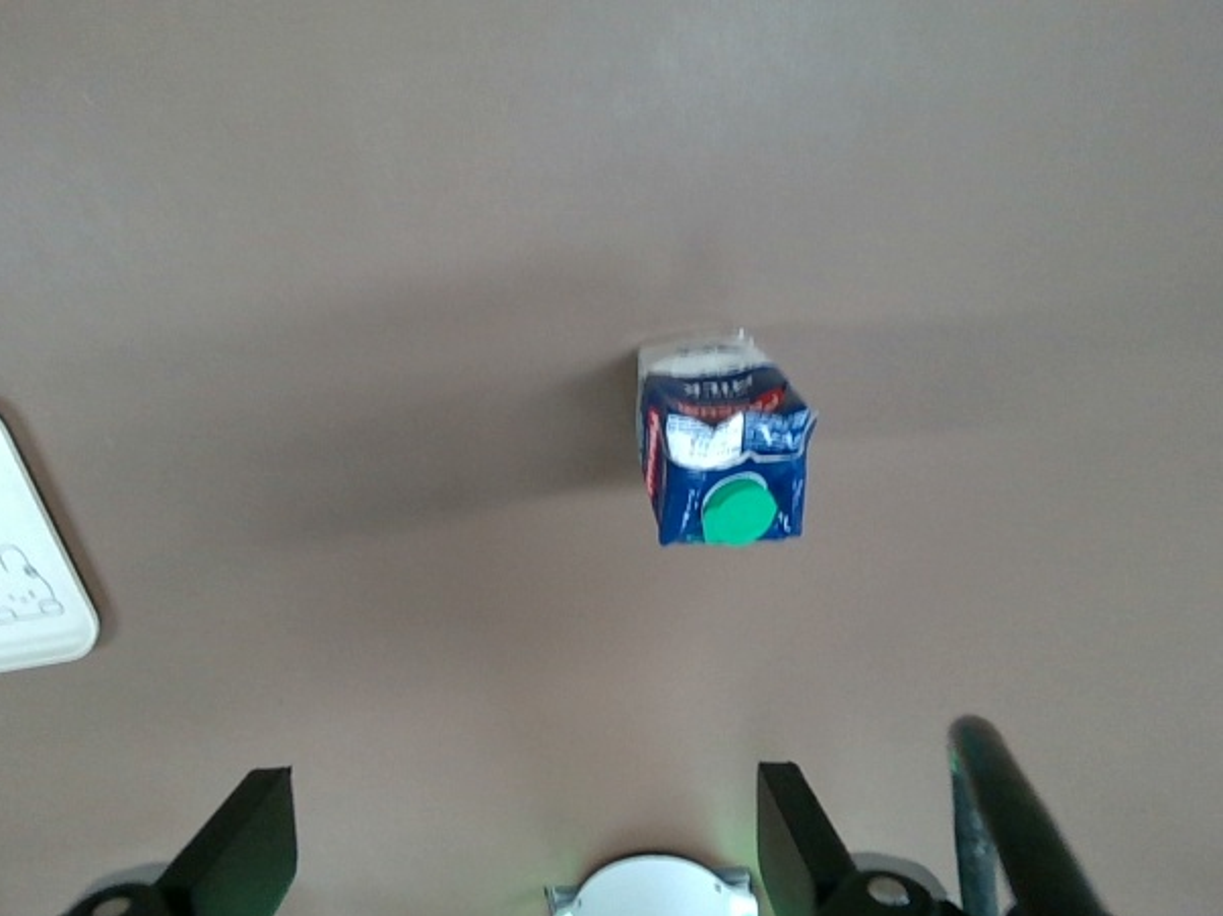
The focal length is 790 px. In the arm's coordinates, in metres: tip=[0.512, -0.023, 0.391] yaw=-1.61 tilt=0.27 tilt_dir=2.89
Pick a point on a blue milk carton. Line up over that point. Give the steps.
Blue milk carton: at (724, 425)
Where the gripper would land: (587, 363)
Error right in the picture ~ 0.065 m
Error up in the picture ~ 0.016 m, after correcting for the viewing angle (in raw pixels, the point is below the landing spot)
Picture right, in the arm's axes = (cos(yaw), sin(yaw)) = (cos(-1.61), sin(-1.61)) = (-0.039, -0.999)
Picture up, in the arm's axes = (-sin(yaw), cos(yaw)) = (0.999, -0.039)
Move = error right * picture right + error up * picture up = 0.065 * (-0.039, -0.999) + 0.016 * (0.999, -0.039) = (0.013, -0.066) m
Goal = tip + move = (0.512, -0.023) + (0.013, -0.066) = (0.525, -0.089) m
Length of the move = sqrt(0.013**2 + (-0.066)**2) = 0.067 m
Already lined up (within 0.02 m)? 0.067 >= 0.02, so no
